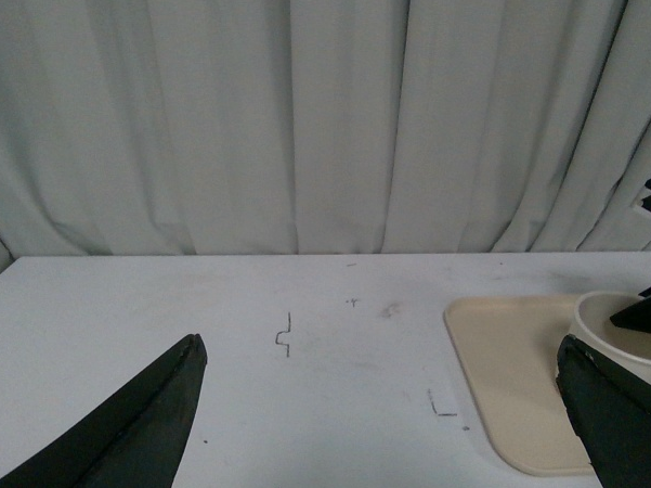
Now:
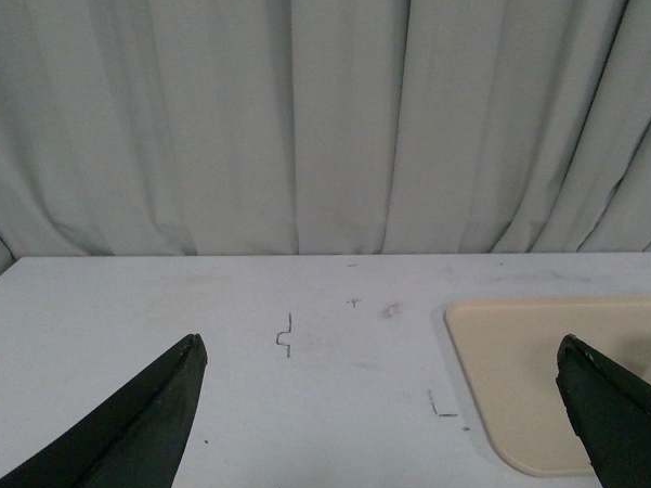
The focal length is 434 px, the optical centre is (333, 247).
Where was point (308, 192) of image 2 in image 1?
[307, 191]
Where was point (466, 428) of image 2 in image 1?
[465, 428]
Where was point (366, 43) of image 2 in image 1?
[365, 42]
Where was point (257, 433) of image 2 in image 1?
[256, 433]
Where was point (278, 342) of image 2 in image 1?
[278, 341]
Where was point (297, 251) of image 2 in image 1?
[296, 250]
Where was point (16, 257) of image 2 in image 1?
[15, 257]
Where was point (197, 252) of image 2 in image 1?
[196, 251]
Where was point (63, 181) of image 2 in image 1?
[62, 181]
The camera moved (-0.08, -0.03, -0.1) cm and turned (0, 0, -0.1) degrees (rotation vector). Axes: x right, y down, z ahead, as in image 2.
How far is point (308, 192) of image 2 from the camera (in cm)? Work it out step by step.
Same point in image 1: (307, 191)
Lens distortion: small
Corrected for the turn = (307, 191) rotated by (0, 0, 0.1) degrees = (307, 191)
Parallax in x = 307 - 308 = -1 px, too small to triangulate
Depth: about 54.7 cm
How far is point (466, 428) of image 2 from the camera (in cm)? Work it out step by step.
Same point in image 1: (465, 428)
Lens distortion: small
Corrected for the turn = (465, 428) rotated by (0, 0, 0.1) degrees = (465, 428)
Parallax in x = 465 - 466 = -1 px, too small to triangulate
Depth: about 38.0 cm
